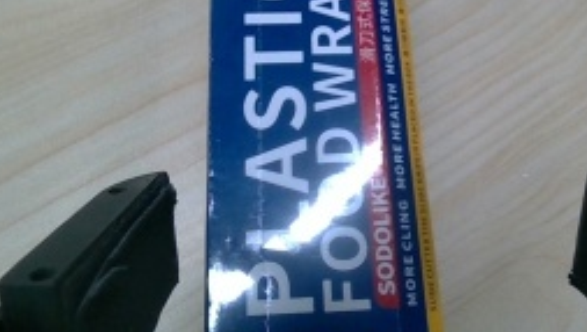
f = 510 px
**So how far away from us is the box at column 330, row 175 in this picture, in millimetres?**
Close to 109 mm.

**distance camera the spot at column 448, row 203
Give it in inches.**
The depth is 6.6 in.

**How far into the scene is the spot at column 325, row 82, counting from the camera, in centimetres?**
11.5 cm.

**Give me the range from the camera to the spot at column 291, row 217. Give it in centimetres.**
It's roughly 10.6 cm from the lens.

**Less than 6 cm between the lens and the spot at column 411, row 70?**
no

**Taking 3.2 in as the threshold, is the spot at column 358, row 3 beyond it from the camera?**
yes

